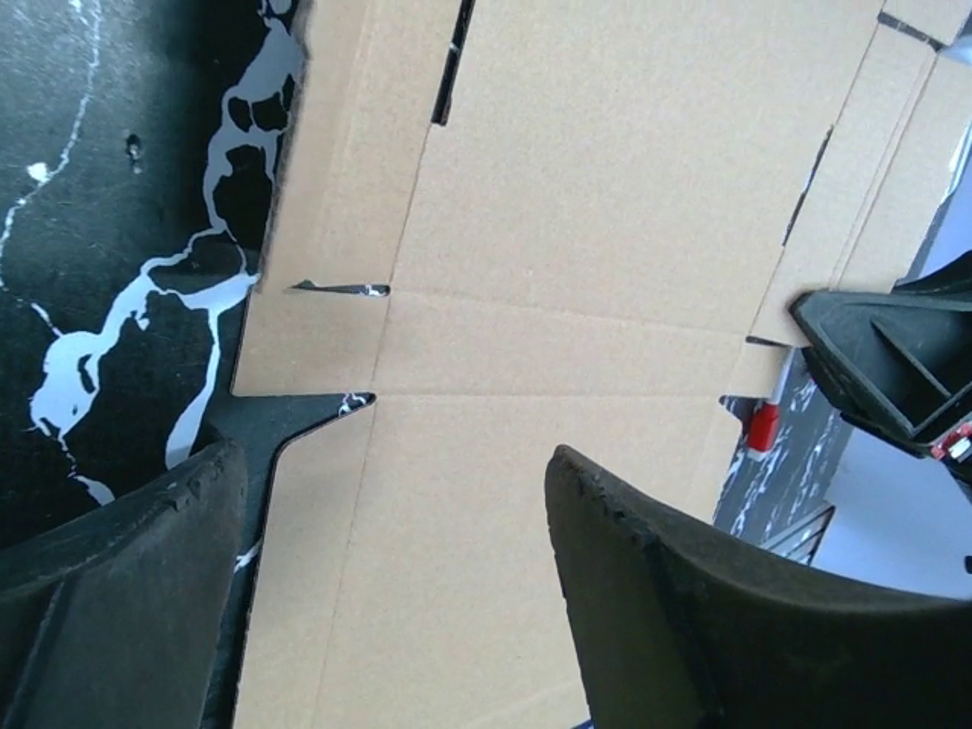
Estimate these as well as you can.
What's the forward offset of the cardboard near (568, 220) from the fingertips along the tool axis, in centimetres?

7.7

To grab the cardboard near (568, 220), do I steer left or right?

right

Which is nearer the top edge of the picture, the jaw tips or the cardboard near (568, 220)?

the cardboard near (568, 220)

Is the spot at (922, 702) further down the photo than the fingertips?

yes

